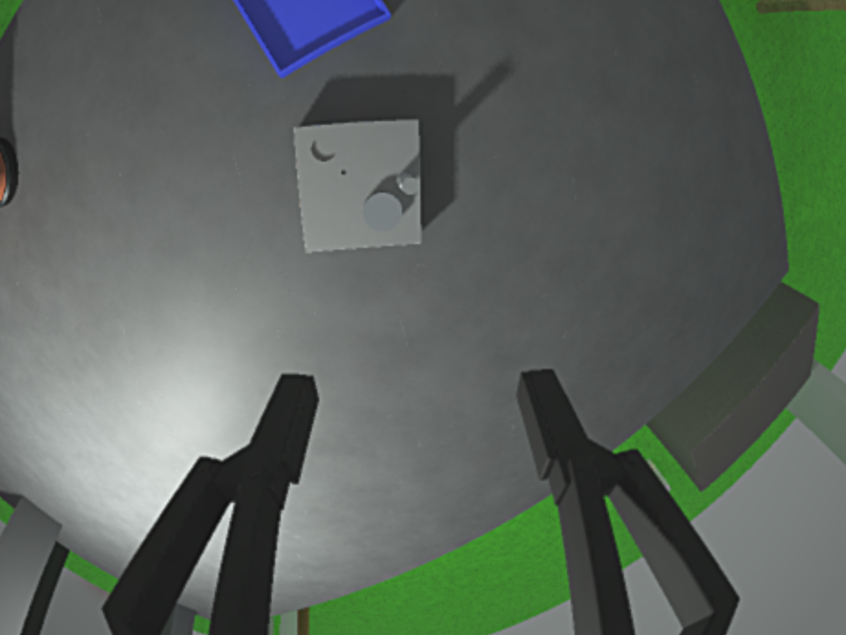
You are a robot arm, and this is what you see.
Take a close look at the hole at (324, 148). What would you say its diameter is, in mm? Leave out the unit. 22
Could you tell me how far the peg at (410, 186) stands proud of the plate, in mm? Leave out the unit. 38
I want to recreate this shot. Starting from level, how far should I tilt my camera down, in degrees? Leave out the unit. 60
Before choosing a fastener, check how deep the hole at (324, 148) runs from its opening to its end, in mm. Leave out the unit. 3
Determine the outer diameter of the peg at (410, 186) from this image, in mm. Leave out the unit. 14
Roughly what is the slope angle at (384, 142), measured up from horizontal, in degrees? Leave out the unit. 0
